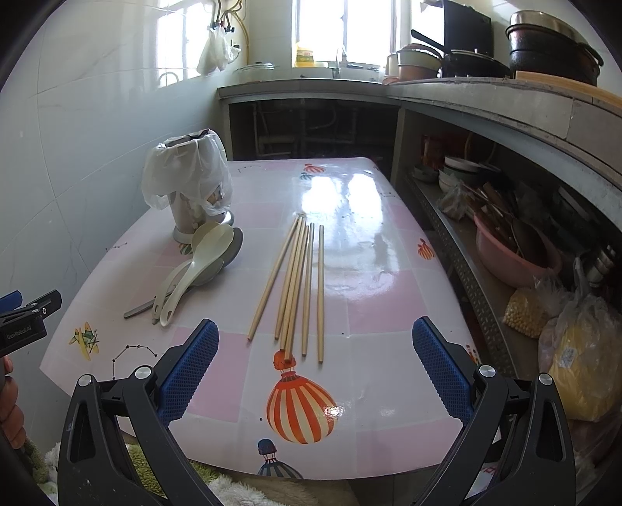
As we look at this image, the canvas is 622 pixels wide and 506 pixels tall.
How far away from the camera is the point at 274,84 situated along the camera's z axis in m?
1.032

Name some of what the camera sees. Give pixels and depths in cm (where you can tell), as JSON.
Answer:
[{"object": "metal utensil holder", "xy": [186, 218], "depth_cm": 33.7}, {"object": "pink table", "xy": [369, 295], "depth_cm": 27.8}, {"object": "pink basin", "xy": [513, 256], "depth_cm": 37.9}, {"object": "concrete counter", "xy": [486, 101], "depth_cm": 24.1}, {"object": "rug", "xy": [147, 469]}]

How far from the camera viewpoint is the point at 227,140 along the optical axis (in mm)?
1275

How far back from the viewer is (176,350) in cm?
7.7

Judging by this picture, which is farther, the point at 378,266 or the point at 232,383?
the point at 378,266

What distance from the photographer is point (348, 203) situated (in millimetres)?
468

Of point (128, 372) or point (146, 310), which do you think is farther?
point (146, 310)

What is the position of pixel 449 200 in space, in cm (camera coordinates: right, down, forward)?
(43.3, -18.5, 69.2)

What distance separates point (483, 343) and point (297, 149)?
1628 millimetres

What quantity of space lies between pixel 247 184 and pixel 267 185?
0.181ft

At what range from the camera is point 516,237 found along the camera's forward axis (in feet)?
1.373

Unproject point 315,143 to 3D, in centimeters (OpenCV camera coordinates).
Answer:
(-2.4, -78.6, 154.3)

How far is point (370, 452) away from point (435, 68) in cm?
128.3

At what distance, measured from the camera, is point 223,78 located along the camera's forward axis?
3.454 feet

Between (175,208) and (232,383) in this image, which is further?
(175,208)

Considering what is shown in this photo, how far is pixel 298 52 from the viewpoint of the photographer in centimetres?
130.3

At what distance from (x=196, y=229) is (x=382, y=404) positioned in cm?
35.1

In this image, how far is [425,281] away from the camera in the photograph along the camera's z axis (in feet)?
0.970
